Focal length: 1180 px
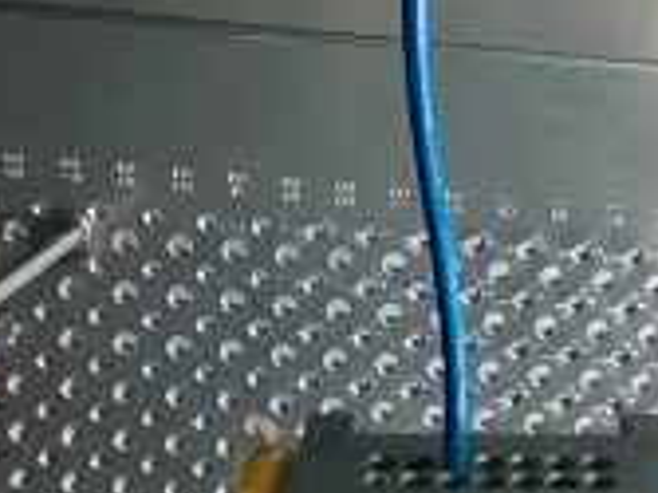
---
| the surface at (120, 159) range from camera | 44.8 centimeters |
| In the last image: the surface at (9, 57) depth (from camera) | 44.3 centimeters |
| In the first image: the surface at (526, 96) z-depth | 42.6 centimeters |
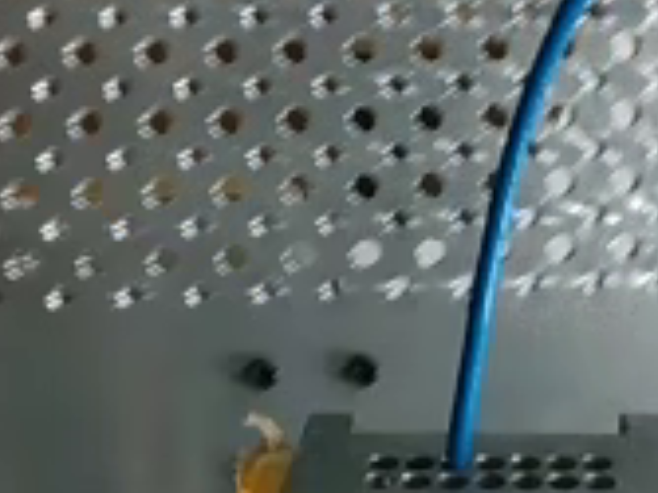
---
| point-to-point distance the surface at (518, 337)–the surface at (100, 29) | 15.2 centimeters |
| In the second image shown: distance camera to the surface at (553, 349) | 35.8 centimeters |
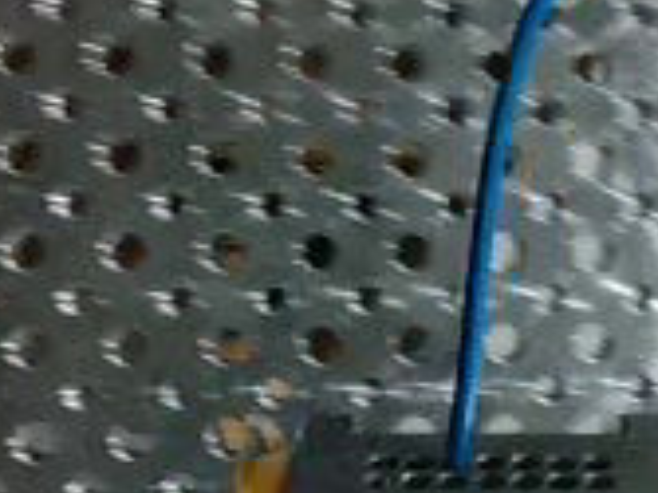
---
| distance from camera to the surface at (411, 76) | 25.6 centimeters |
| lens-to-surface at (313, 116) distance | 25.6 centimeters |
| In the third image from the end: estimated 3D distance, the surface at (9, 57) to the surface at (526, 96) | 18.3 centimeters |
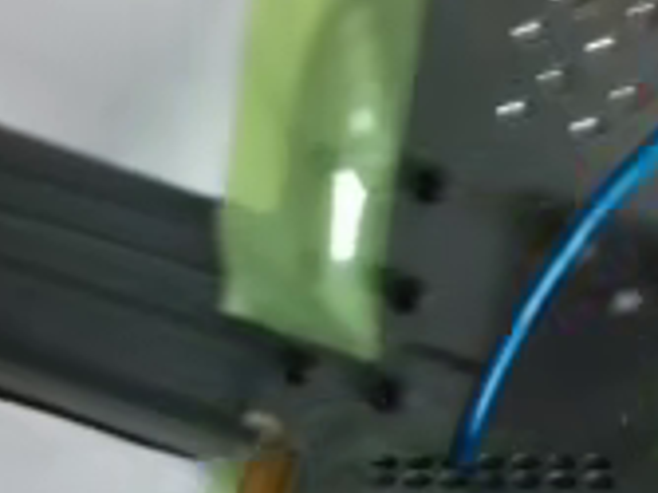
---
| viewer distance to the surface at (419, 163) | 31.9 centimeters |
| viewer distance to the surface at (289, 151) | 33.4 centimeters |
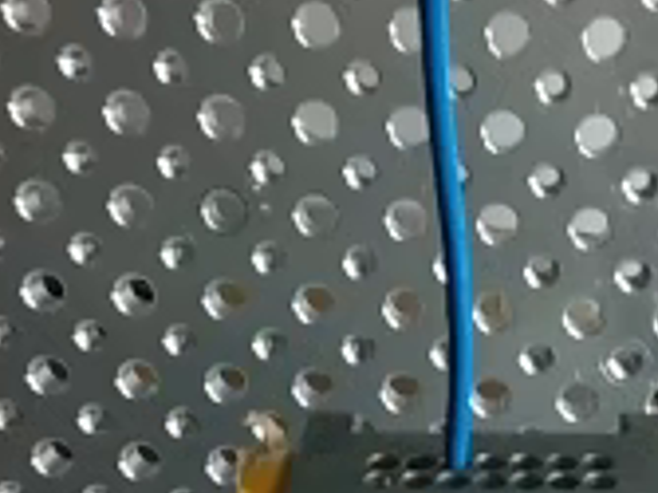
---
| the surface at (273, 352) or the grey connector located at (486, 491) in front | The grey connector located at (486, 491) |
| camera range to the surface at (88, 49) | 26.0 centimeters |
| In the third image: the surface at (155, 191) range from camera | 25.6 centimeters |
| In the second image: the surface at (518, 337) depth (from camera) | 35.9 centimeters |
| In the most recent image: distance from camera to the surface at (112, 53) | 26.0 centimeters |
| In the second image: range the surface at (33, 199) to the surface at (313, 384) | 9.8 centimeters |
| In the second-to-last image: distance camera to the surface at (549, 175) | 30.2 centimeters |
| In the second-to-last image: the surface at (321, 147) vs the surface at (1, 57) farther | The surface at (1, 57) |
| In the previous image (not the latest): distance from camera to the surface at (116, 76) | 36.9 centimeters |
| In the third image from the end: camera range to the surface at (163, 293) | 25.7 centimeters |
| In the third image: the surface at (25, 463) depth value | 25.7 centimeters |
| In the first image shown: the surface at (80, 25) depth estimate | 43.8 centimeters |
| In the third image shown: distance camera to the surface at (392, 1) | 25.5 centimeters |
